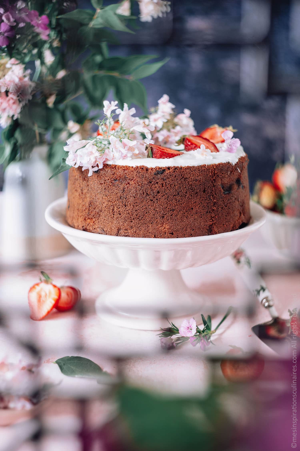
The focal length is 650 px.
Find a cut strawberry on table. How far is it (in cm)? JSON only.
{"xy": [43, 298], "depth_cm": 69.2}
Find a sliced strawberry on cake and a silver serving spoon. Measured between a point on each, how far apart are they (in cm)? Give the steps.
Sliced strawberry on cake: at (215, 133), depth: about 72.3 cm
Silver serving spoon: at (266, 300), depth: about 71.5 cm
Difference in the image plane: about 19.4 cm
Depth difference = 72.3 - 71.5 = 0.8 cm
Total distance = sqrt(difference in the image plane^2 + depth difference^2) = sqrt(19.4^2 + 0.8^2) = 19.4 cm
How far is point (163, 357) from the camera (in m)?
0.63
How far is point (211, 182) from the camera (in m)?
0.64
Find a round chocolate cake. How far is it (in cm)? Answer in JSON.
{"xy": [162, 196], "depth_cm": 63.4}
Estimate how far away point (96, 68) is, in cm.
83.9
